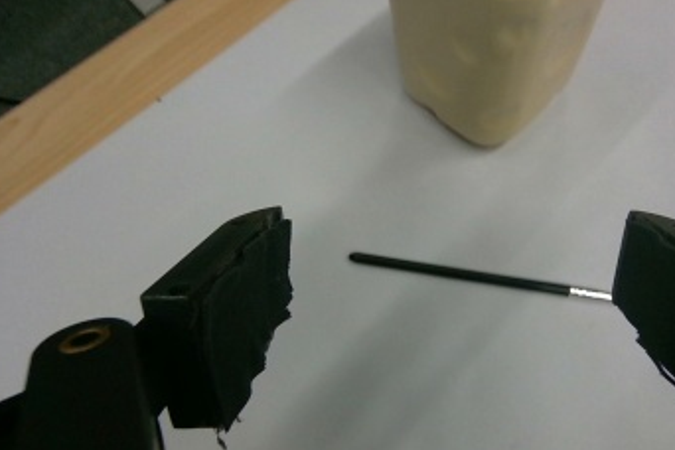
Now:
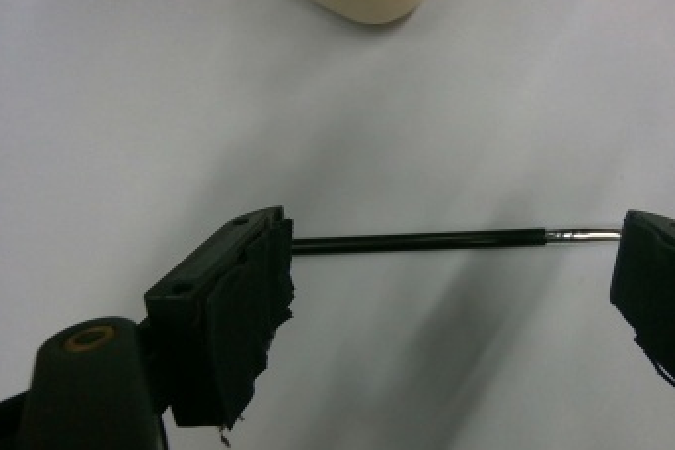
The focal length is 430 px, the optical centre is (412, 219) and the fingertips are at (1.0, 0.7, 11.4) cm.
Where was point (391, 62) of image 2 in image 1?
[487, 168]
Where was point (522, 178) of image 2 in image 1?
[560, 251]
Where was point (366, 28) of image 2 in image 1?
[474, 149]
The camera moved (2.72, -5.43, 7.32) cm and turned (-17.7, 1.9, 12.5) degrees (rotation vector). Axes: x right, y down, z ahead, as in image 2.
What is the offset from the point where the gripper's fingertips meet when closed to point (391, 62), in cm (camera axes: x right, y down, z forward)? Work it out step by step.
In image 1: (487, 168)
Lens distortion: small
With the camera's turn undone = (487, 168) rotated by (17.7, -1.9, -12.5) degrees = (450, 10)
Shift in x = 450 - 391 = 59 px
Pixels from centre = 450 - 412 = 38 px
Depth = (focal length * move right - pixels from centre * move ahead) / shift = (430 * 2.72 - 38 * 7.32) / 59 = (1169.6 - 278.16) / 59 = 891.44 / 59 = 15.1 cm
Right of the camera = (x - centre x) * depth / focal length = (391 - 412) * 15.1 / 430 = -0.7 cm
Down from the camera = (y - centre y) * depth / focal length = (62 - 219) * 15.1 / 430 = -5.5 cm
Offset = (right, down, depth) - fingertips = (-0.7, -5.5, 15.1) - (1.0, 0.7, 11.4) = (-1.7, -6.2, 3.7) cm
Between the fingers? no
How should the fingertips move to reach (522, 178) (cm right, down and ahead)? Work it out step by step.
In image 1: (560, 251)
Lens distortion: small
With the camera's turn undone = (560, 251) rotated by (17.7, -1.9, -12.5) degrees = (538, 85)
Shift in y = 85 - 178 = -93 px
Pixels from centre = 85 - 219 = -134 px
Depth = (focal length * move down - pixels from centre * move ahead) / shift = (430 * (-5.43) - (-134) * 7.32) / (-93) = (-2334.9 - (-980.88)) / (-93) = -1354.02 / (-93) = 14.6 cm
Right of the camera = (x - centre x) * depth / focal length = (522 - 412) * 14.6 / 430 = 3.7 cm
Down from the camera = (y - centre y) * depth / focal length = (178 - 219) * 14.6 / 430 = -1.4 cm
Offset = (right, down, depth) - fingertips = (3.7, -1.4, 14.6) - (1.0, 0.7, 11.4) = (2.7, -2.1, 3.2) cm
Between the fingers? no
